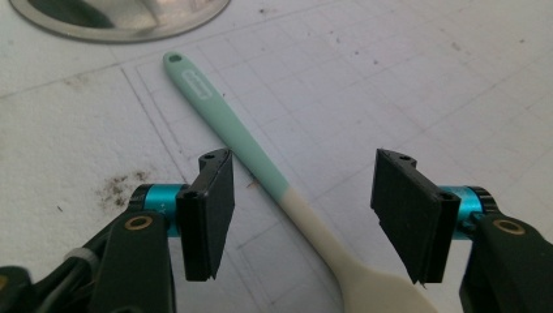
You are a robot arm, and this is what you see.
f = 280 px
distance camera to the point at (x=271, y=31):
0.195 m.
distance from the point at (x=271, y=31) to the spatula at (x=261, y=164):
0.109 m.
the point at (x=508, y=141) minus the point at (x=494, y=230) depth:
0.102 m.
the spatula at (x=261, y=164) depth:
0.134 m.
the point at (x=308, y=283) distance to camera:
0.110 m.
